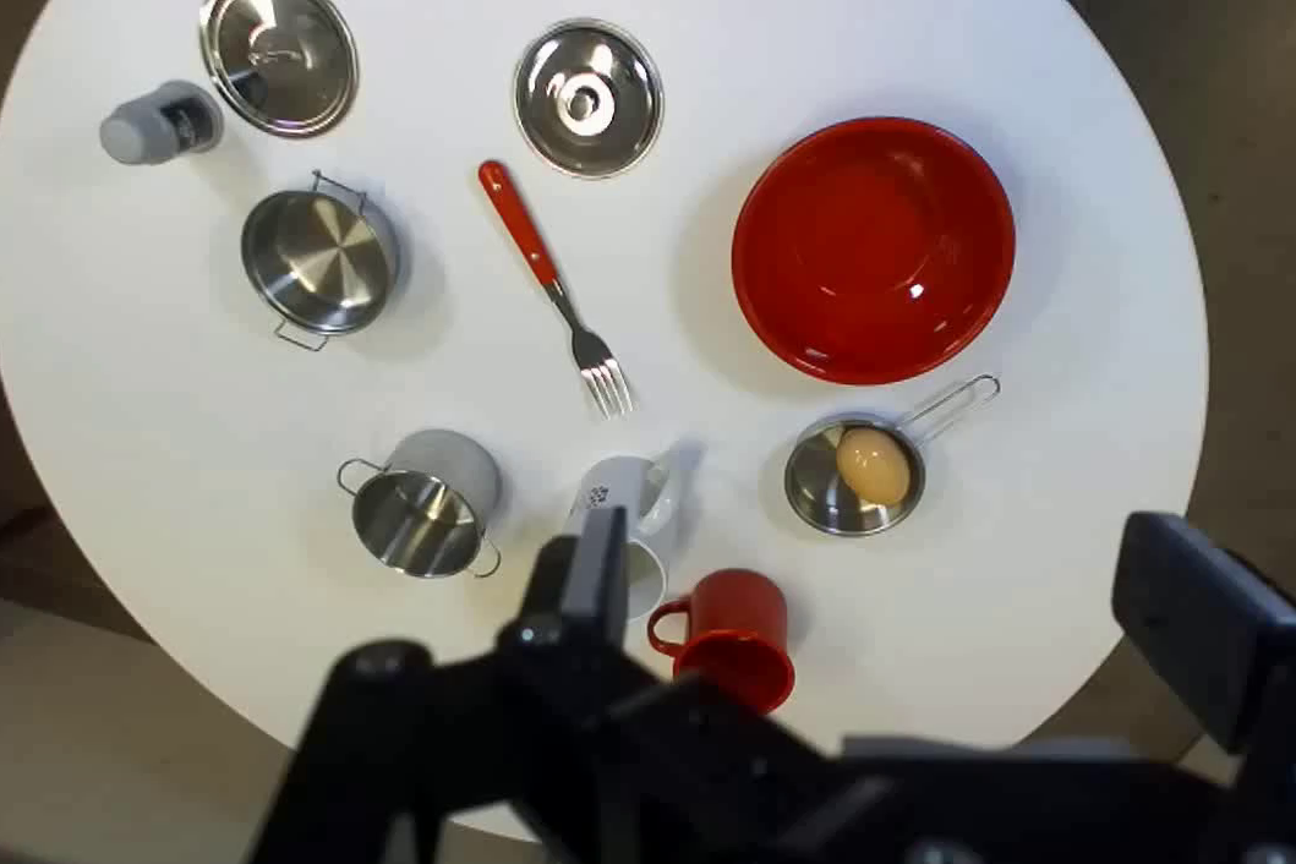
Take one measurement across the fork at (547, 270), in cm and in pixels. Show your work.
Actual size ≈ 19.4 cm
Edges: (491, 161), (622, 415)
Size in the image = √((622 - 491)² + (415 - 161)²) = 286 px
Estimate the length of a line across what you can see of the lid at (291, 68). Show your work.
Actual size ≈ 9.7 cm
Edges: (207, 68), (356, 68)
Size in the image = 356 - 207 = 149 px
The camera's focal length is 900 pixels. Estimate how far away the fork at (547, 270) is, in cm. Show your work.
Depth = focal length · actual size / size in the image = 900 · 19.4 / 286 = 61.0 cm
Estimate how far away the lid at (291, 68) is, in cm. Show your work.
Depth = focal length · actual size / size in the image = 900 · 9.7 / 149 = 58.6 cm
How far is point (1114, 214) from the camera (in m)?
0.540
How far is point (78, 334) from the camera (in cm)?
67.7
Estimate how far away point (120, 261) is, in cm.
64.0
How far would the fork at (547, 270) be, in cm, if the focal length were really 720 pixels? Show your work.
Depth = focal length · actual size / size in the image = 720 · 19.4 / 286 = 48.8 cm
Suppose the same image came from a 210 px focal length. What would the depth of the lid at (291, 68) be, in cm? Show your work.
Depth = focal length · actual size / size in the image = 210 · 9.7 / 149 = 13.7 cm
